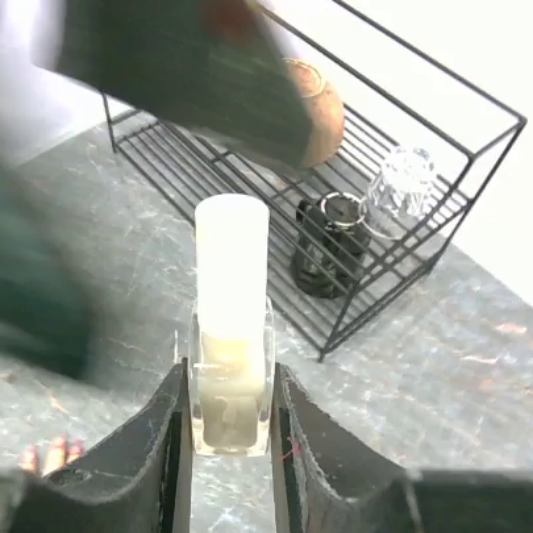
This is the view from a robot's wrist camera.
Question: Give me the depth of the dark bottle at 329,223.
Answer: ~536 millimeters

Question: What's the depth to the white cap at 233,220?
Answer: ~105 millimeters

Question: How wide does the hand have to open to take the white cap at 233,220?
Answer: ~15 millimeters

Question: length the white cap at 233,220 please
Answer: ~32 millimeters

